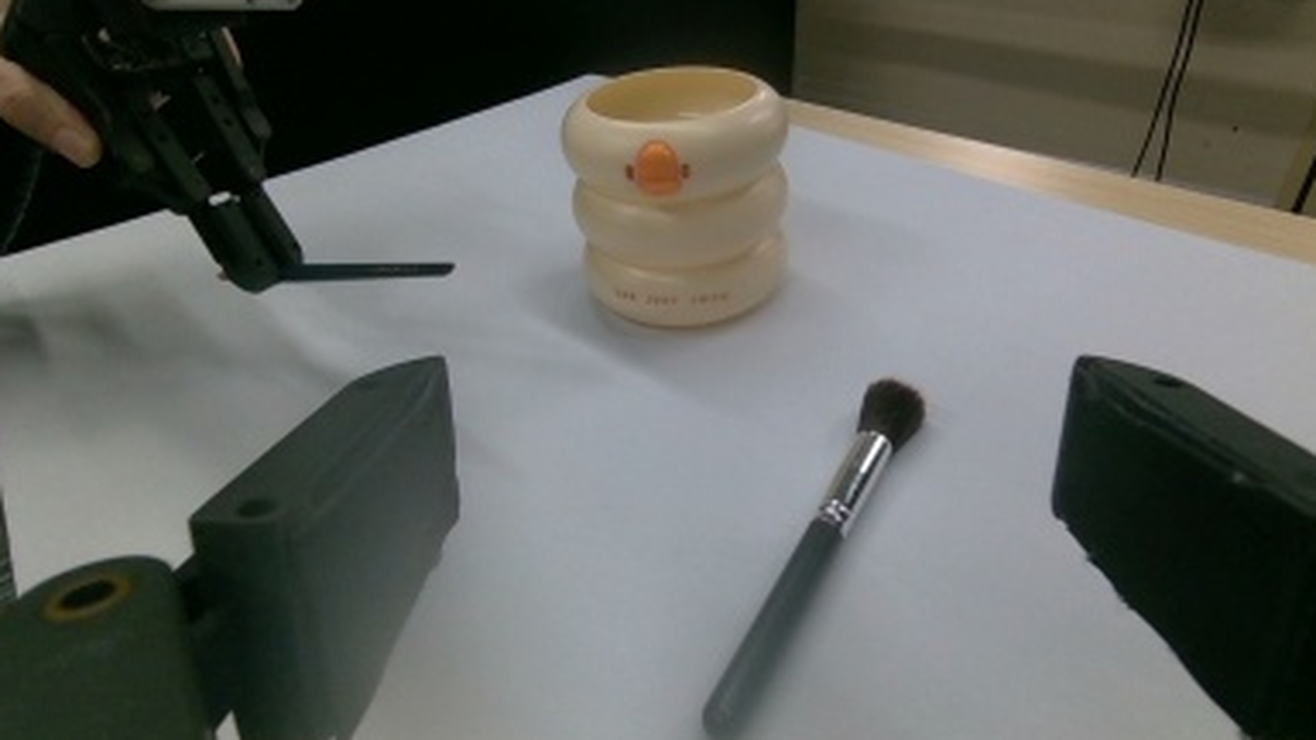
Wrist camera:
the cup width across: 0.097 m.
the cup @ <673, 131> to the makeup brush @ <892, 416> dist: 0.140 m.
